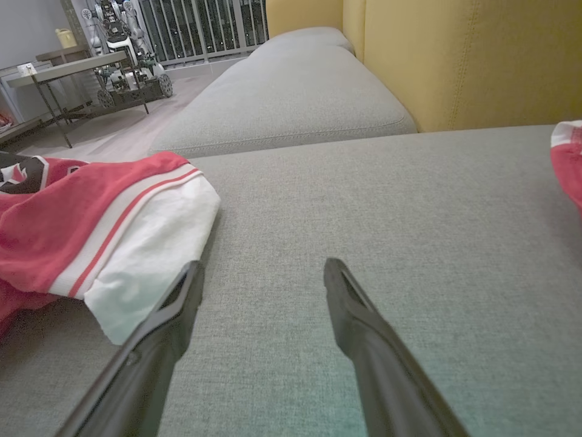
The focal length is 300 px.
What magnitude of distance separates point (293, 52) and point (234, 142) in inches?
33.57

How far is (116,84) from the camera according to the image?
8.539ft

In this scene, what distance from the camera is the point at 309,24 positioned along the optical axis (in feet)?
7.494

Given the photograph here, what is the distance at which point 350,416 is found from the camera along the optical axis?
0.141m

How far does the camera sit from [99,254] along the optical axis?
0.573 feet

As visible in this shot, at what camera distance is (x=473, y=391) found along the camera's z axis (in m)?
0.144

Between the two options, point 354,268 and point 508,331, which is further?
point 354,268

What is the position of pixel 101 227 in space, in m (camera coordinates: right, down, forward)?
(-0.123, 0.006, 0.184)

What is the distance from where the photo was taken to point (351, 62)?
3.273 feet

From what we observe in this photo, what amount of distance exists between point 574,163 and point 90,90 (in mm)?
3676

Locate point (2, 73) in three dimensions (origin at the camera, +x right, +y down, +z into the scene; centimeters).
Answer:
(-198.9, -101.0, 181.4)

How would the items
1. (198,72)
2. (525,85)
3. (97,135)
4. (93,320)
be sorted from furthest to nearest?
(198,72) → (97,135) → (525,85) → (93,320)

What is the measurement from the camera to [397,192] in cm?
27.3

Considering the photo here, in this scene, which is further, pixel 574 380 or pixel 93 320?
pixel 93 320

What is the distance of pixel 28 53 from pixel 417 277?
11.653 ft

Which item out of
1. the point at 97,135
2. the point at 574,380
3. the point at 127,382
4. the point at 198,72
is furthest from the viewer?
the point at 198,72

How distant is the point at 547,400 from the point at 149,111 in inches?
106.48

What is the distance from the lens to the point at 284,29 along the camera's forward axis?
2.358 meters

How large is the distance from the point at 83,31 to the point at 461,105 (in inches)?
143.03

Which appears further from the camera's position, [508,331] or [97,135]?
[97,135]

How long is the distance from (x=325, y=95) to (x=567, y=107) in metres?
0.398

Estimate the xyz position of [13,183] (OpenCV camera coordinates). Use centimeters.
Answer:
(-18.6, -2.4, 18.1)

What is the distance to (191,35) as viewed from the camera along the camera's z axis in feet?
10.964
